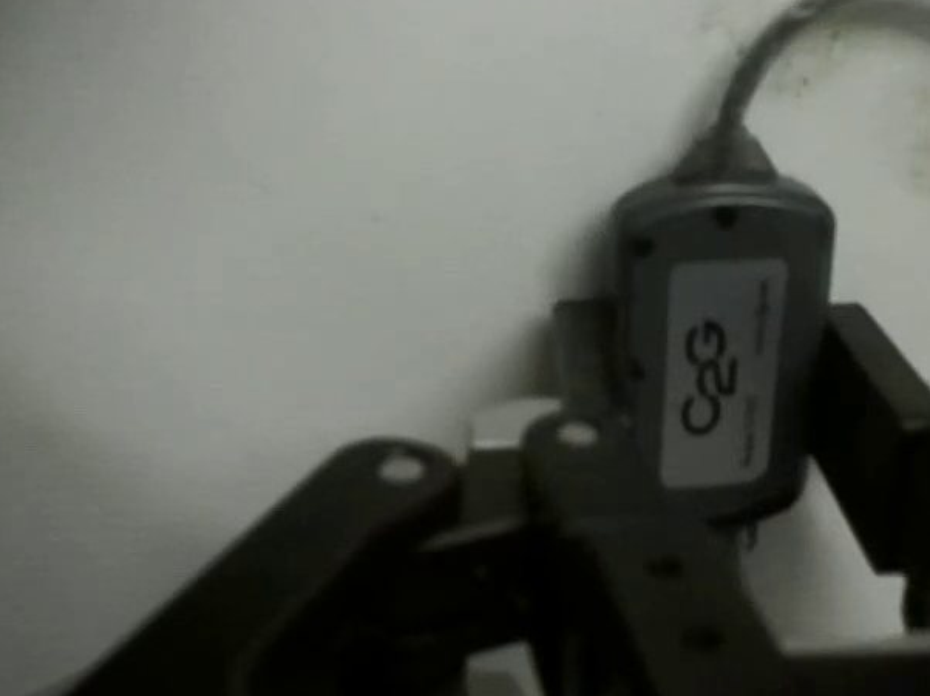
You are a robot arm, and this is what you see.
Query: How wide is the dark adapter, for grasping purposes, in centimeters? Tell me briefly.
Result: 2.9 cm wide.
Query: What is the real-world size of the dark adapter at its longest, in centimeters? Answer in a sentence.
Result: I'd put the dark adapter at 5.6 cm.
Query: the depth at the dark adapter, in centimeters? Tell me briefly.
Result: Close to 15.0 cm.
